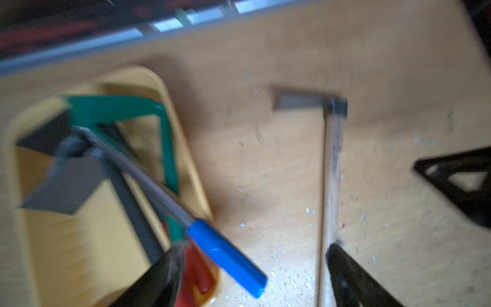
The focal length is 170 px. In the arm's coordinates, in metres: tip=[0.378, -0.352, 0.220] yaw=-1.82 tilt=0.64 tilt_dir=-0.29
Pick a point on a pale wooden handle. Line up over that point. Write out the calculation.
Pale wooden handle: pixel (332, 173)
Going straight down, the gripper lands at: (247, 207)
Gap right in the picture ≈ 0.152 m
Gap up in the picture ≈ 0.054 m
Picture right, in the arm's axes = (cos(yaw), sin(yaw)) = (cos(-1.82), sin(-1.82)) = (-0.247, -0.969)
Picture up, in the arm's axes = (-sin(yaw), cos(yaw)) = (0.969, -0.247)
Move = gap right * picture right + gap up * picture up = 0.152 * (-0.247, -0.969) + 0.054 * (0.969, -0.247) = (0.015, -0.161) m
Target = tip + move = (0.378, -0.352) + (0.015, -0.161) = (0.393, -0.513) m
Distance to move = sqrt(0.015^2 + (-0.161)^2) = 0.162 m
Already lined up (within 0.02 m)? 0.162 >= 0.02, so no
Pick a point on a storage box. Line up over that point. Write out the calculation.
Storage box: pixel (186, 148)
Going straight down, the gripper lands at: (247, 207)
Gap right in the picture ≈ -0.090 m
Gap up in the picture ≈ 0.085 m
Picture right, in the arm's axes = (cos(yaw), sin(yaw)) = (cos(-1.82), sin(-1.82)) = (-0.247, -0.969)
Picture up, in the arm's axes = (-sin(yaw), cos(yaw)) = (0.969, -0.247)
Move = gap right * picture right + gap up * picture up = -0.090 * (-0.247, -0.969) + 0.085 * (0.969, -0.247) = (0.105, 0.066) m
Target = tip + move = (0.378, -0.352) + (0.105, 0.066) = (0.483, -0.286) m
Distance to move = sqrt(0.105^2 + 0.066^2) = 0.124 m
Already lined up (within 0.02 m)? 0.124 >= 0.02, so no
